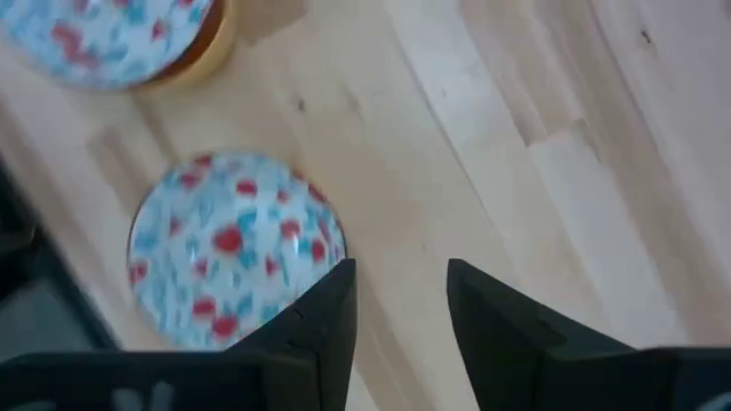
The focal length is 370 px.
- Which is farther from the spot the photo was taken from, point <280, 152> or point <610, 384>? Answer in a sentence.
- For point <280, 152> versus point <610, 384>, the deeper object is point <280, 152>.
- how much deeper in the frame is point <624, 169> than point <214, 328>
Answer in a sentence.
- From the viewpoint, point <624, 169> is farther than point <214, 328> by approximately 3.5 cm.
- Tell me how far into the scene the floral bowl at <233, 247> sits, measured from the camera. Answer in a sentence.
- By my estimate, the floral bowl at <233, 247> is 24.4 cm from the camera.
- Distance of point <79, 317> from the lens? Answer in a sentence.
- Point <79, 317> appears at a camera distance of 26.2 cm.
- How far is the floral bowl at <233, 247> located from point <214, 328>? Answer in a sentence.
- Taking depth into account, the floral bowl at <233, 247> and point <214, 328> are 5.2 cm apart.
- I'd like the distance from the camera to point <532, 128>. Answer in a sentence.
- In this image, the depth of point <532, 128> is roughly 25.1 cm.
- Tell me the distance from the viewpoint to point <608, 110>. Answer in a sentence.
- Looking through the camera, point <608, 110> is about 25.0 cm away.
